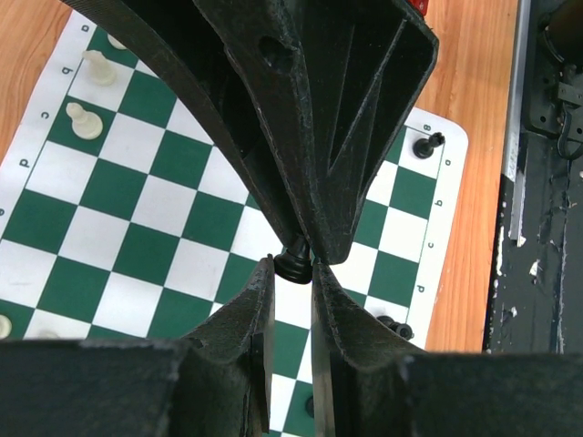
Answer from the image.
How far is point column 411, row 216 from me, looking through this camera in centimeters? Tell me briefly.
Measured from the camera, point column 411, row 216 is 32.4 centimetres away.
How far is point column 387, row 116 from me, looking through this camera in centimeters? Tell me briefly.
Measured from the camera, point column 387, row 116 is 12.9 centimetres away.
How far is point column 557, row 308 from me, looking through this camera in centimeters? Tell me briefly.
Measured from the camera, point column 557, row 308 is 33.6 centimetres away.
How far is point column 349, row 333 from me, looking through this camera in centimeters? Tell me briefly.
Measured from the camera, point column 349, row 333 is 8.1 centimetres away.
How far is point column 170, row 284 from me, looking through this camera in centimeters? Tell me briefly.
Measured from the camera, point column 170, row 284 is 28.0 centimetres away.
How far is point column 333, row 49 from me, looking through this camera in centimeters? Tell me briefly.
Measured from the camera, point column 333, row 49 is 10.6 centimetres away.
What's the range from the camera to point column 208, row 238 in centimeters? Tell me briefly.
The camera sees point column 208, row 238 at a depth of 29.0 centimetres.
